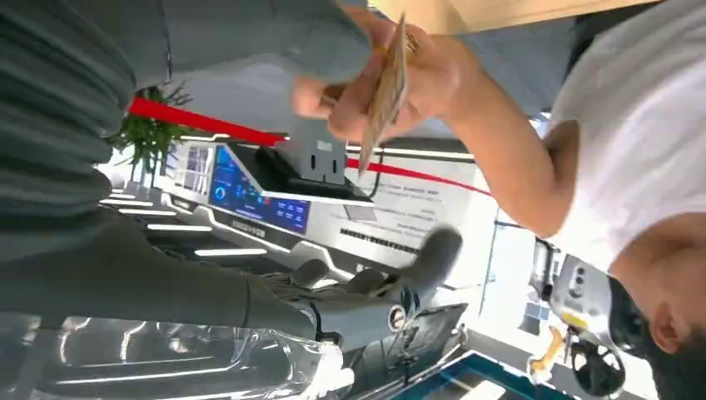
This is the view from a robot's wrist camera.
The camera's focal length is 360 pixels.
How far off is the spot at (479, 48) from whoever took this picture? about 2.20 m
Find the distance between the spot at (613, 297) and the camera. about 1.38 m
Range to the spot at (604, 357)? about 1.50 m
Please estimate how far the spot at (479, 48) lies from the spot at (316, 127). about 1.49 m
